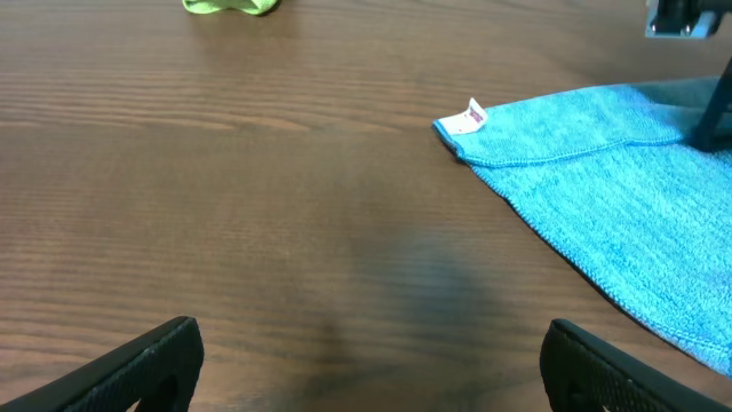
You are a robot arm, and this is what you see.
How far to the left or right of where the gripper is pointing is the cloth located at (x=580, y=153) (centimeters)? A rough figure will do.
Close to 17 cm right.
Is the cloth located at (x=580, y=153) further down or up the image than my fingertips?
In the image, the cloth located at (x=580, y=153) appears further up.
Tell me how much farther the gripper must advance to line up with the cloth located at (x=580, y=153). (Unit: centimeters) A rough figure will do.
The cloth located at (x=580, y=153) is 21 cm ahead.
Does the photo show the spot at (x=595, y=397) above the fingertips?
No.
